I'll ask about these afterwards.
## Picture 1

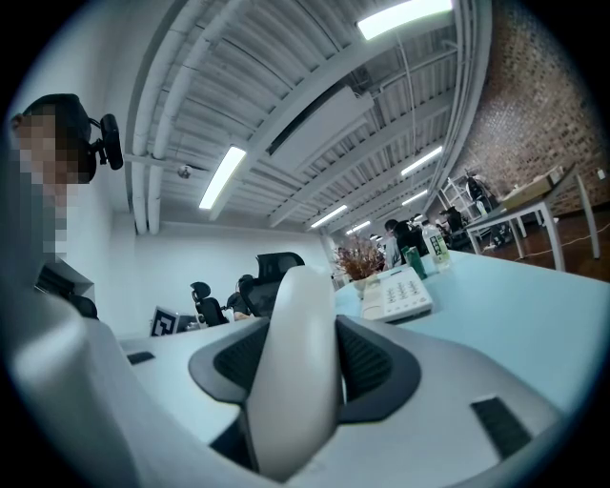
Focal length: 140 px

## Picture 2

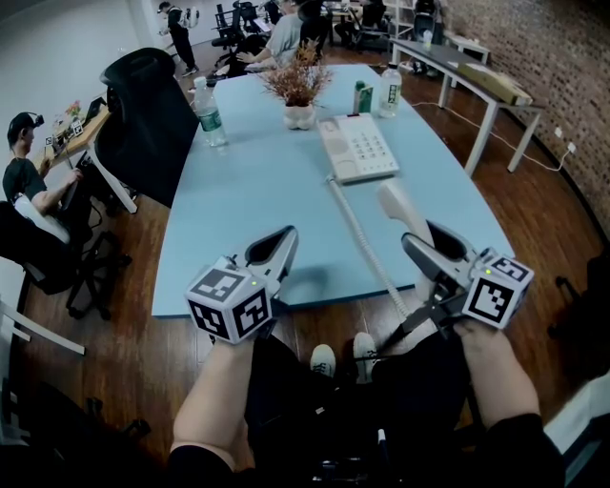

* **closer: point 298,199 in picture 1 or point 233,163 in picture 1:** point 233,163 in picture 1
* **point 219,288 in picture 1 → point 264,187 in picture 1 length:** 2.3 m
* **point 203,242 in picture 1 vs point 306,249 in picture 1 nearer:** point 203,242 in picture 1
